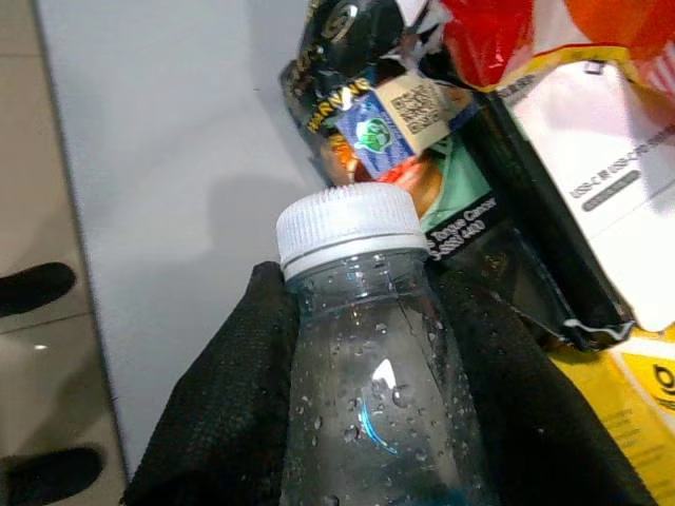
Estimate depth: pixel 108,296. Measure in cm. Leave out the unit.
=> 9.4
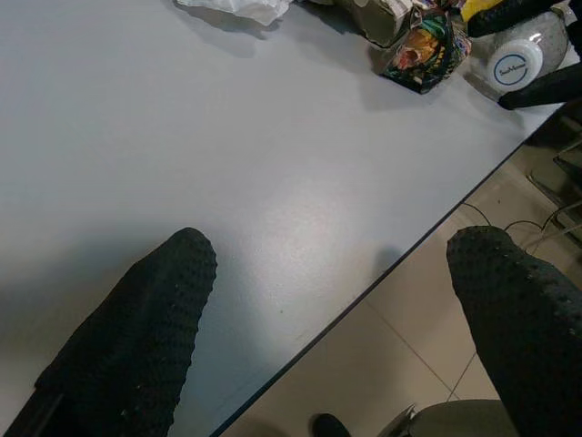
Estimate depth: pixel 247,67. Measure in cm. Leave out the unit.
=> 16.3
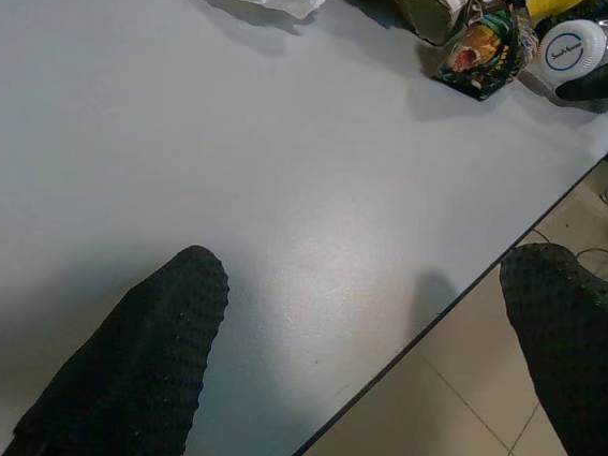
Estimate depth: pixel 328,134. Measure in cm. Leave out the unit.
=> 15.4
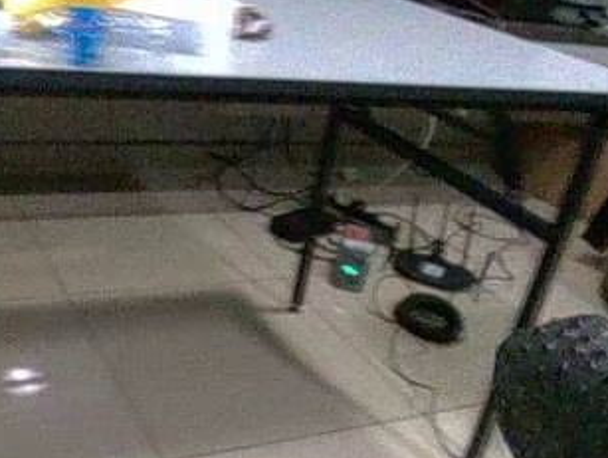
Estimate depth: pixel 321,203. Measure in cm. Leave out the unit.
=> 164.0
